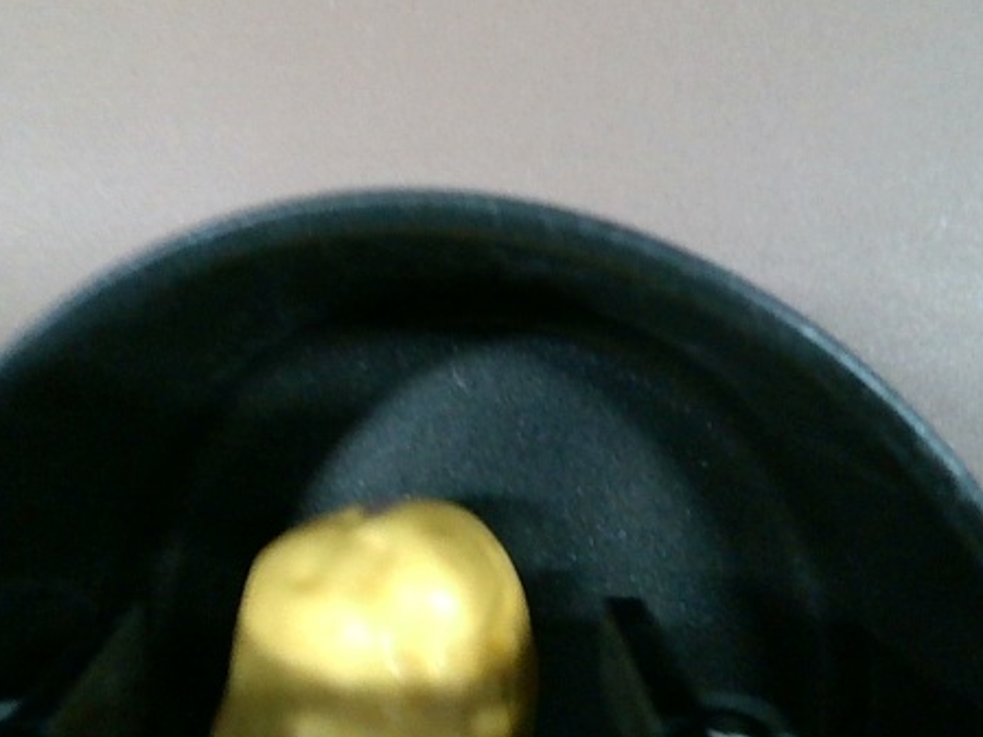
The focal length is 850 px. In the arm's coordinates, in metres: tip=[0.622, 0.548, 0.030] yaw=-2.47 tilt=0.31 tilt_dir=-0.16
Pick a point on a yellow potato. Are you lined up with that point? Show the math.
Yellow potato: at (373, 663)
Spot straight below the gripper: (374, 622)
Error right in the picture ≈ 0.005 m
Error up in the picture ≈ -0.002 m
Picture right, in the arm's axes = (cos(yaw), sin(yaw)) = (cos(-2.47), sin(-2.47)) = (-0.783, -0.622)
Picture up, in the arm's axes = (-sin(yaw), cos(yaw)) = (0.622, -0.783)
Move = error right × picture right + error up × picture up = 0.005 × (-0.783, -0.622) + (-0.002) × (0.622, -0.783) = (-0.005, -0.002) m
New position = tip + move = (0.622, 0.548) + (-0.005, -0.002) = (0.617, 0.546) m
Distance to move = √((-0.005)² + (-0.002)²) = 0.005 m
Lined up (within 0.02 m)? 0.005 < 0.02, so yes
